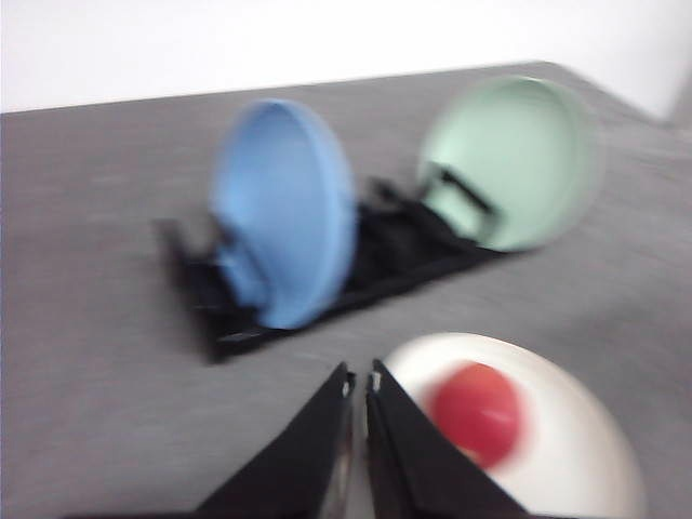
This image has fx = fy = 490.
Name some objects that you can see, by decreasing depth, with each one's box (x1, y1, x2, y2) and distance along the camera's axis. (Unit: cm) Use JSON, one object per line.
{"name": "light green plate", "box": [418, 77, 597, 251], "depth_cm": 58.5}
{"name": "blue plate", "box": [211, 99, 357, 329], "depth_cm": 45.7}
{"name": "white plate", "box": [385, 333, 646, 518], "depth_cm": 41.1}
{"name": "red ball", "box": [430, 363, 522, 469], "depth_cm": 35.8}

